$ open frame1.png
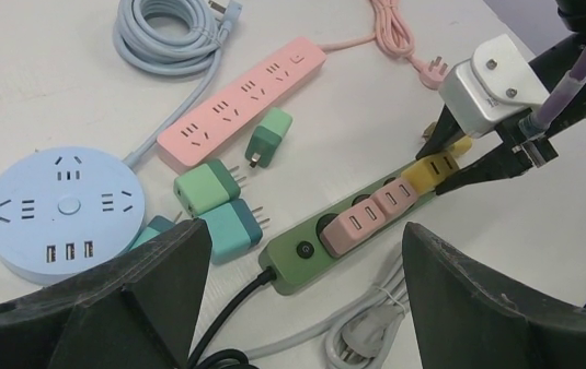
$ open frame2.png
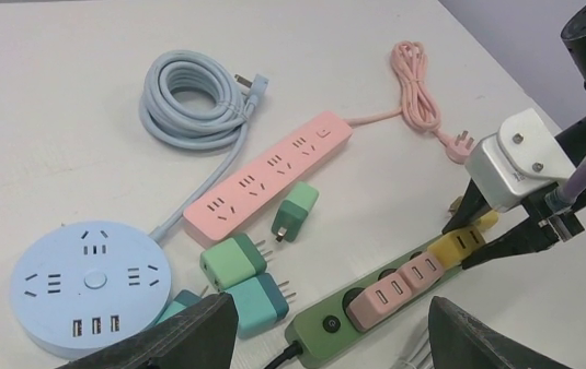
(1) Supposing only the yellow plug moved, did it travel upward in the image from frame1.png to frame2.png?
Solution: No
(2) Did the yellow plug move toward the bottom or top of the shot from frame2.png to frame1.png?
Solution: Top
